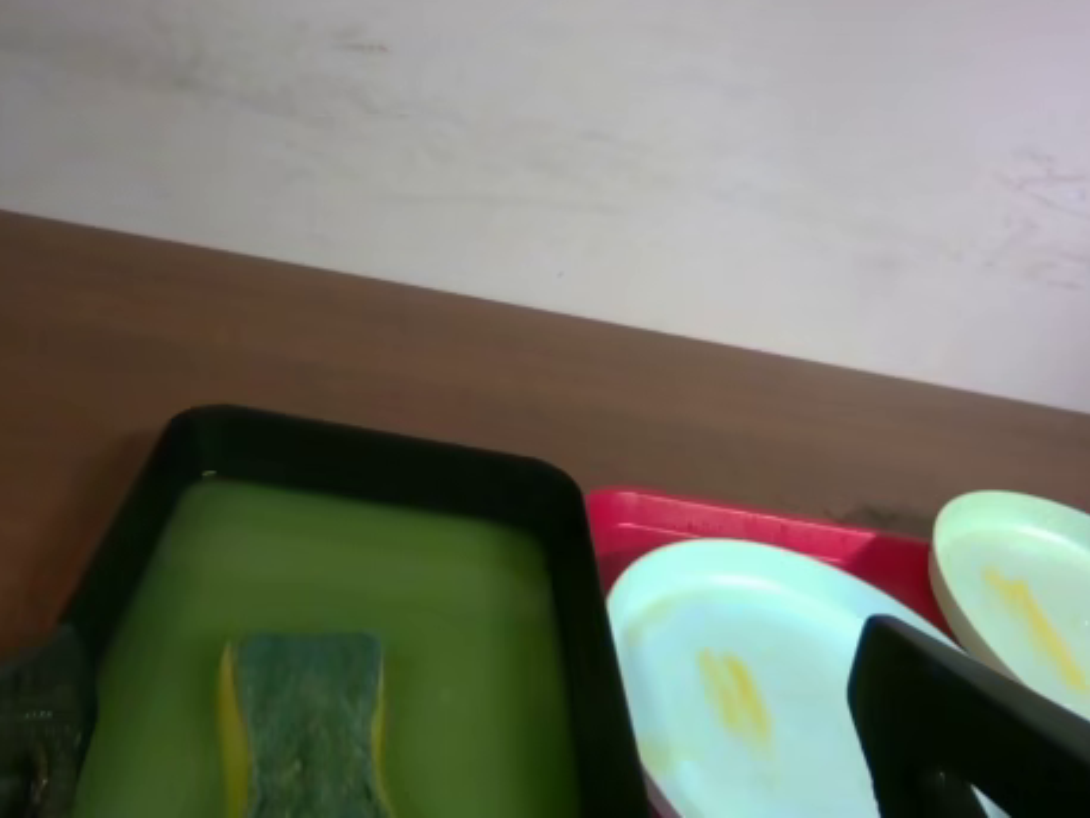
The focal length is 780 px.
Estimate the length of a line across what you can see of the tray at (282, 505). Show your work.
Actual size: about 19.6 cm
Opposite edges: (67, 612), (603, 610)
Apparent size = sqrt((603 - 67)^2 + (612 - 610)^2) = 536 px
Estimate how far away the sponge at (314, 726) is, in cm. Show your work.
Actual size: about 5.2 cm
Opposite edges: (220, 729), (381, 724)
Apparent size = sqrt((381 - 220)^2 + (729 - 724)^2) = 161 px
Depth = focal length * actual size / apparent size = 780 * 5.2 / 161 = 25.2 cm
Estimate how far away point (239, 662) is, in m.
0.261
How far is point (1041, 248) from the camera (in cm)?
64.4
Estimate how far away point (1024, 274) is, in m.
0.657
